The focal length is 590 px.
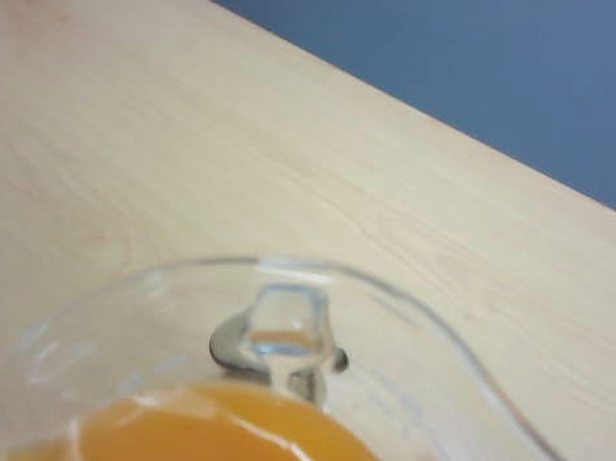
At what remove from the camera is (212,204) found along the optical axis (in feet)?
1.713

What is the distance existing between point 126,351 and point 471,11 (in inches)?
62.41

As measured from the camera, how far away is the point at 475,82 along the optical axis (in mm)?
1787

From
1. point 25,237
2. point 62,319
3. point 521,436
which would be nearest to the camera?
point 521,436

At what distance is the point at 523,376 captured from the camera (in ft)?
1.370

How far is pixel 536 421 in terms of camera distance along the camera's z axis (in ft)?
1.282

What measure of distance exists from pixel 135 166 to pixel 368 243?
223 mm

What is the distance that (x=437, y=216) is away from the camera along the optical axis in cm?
54.5

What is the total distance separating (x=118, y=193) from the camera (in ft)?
1.699

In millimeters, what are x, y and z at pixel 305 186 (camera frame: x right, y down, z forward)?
(-2, -41, 557)

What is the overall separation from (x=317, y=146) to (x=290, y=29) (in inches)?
68.58

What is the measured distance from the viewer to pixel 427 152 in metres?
0.623

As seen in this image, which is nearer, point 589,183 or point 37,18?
point 37,18

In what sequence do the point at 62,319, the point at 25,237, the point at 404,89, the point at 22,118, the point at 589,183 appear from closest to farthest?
the point at 62,319 → the point at 25,237 → the point at 22,118 → the point at 589,183 → the point at 404,89

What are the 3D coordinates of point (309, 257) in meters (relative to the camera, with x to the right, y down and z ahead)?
(0.001, 0.022, 0.485)

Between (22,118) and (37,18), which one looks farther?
(37,18)

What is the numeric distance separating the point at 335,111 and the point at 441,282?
0.264m

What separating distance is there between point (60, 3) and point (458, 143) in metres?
0.530

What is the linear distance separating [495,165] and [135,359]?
0.417 metres

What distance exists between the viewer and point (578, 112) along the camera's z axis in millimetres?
1628

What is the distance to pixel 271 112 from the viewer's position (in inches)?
25.39

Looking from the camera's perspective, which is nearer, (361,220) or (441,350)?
(441,350)

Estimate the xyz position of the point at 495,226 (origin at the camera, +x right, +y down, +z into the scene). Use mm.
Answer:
(172, -4, 543)
